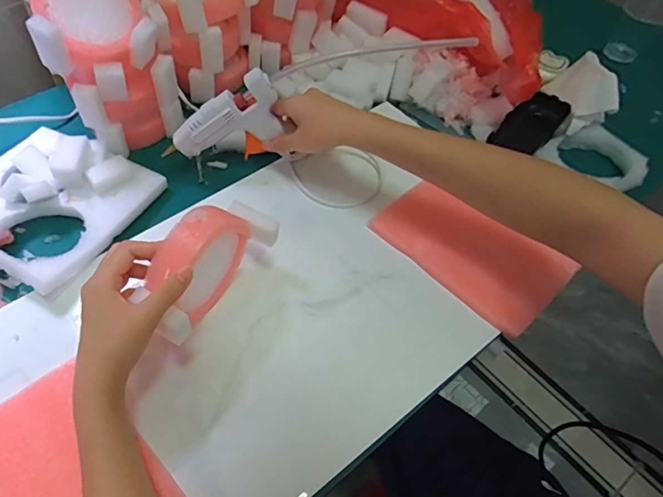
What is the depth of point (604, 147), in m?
0.51
